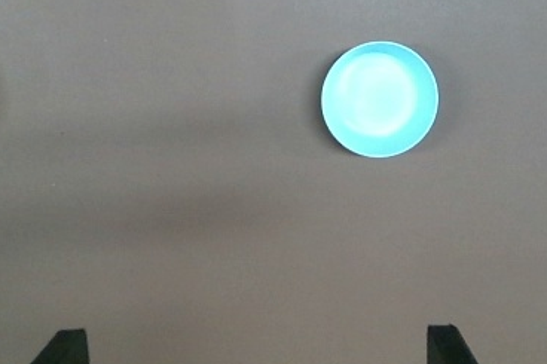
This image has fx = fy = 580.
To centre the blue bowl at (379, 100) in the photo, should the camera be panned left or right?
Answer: right
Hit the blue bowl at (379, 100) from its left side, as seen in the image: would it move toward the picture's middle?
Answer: no
